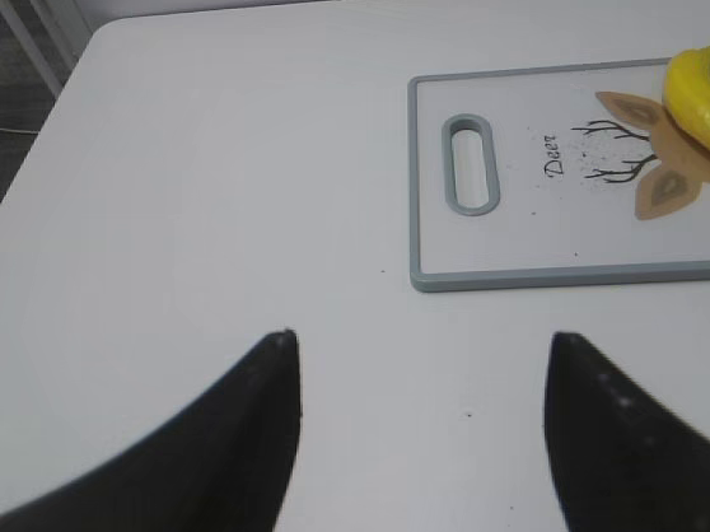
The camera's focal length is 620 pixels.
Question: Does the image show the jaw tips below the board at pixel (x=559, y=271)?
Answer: yes

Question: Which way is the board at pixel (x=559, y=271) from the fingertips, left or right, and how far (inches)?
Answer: 3.7 inches right

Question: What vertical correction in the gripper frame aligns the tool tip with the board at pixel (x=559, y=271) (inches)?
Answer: 4.2 inches down

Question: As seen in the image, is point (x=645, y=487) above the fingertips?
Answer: no

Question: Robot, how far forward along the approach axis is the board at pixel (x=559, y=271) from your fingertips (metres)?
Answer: 0.271 metres

